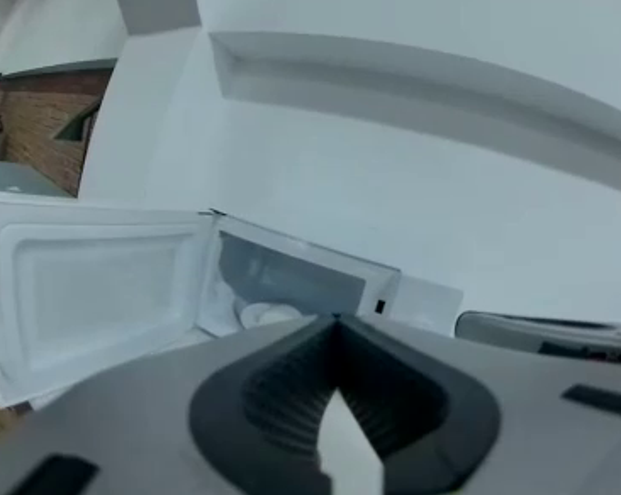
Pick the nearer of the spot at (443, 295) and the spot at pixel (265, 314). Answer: The spot at (443, 295).
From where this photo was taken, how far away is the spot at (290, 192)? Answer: Approximately 71.4 cm.
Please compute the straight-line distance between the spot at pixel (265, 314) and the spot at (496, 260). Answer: Approximately 58.4 cm.
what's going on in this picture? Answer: a gripper's wrist camera looks toward an open white microwave-like appliance with something white inside, set against a plain pale wall with some brick visible off to the left.
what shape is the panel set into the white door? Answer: a rectangle with rounded corners
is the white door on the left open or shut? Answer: it's swung wide open.
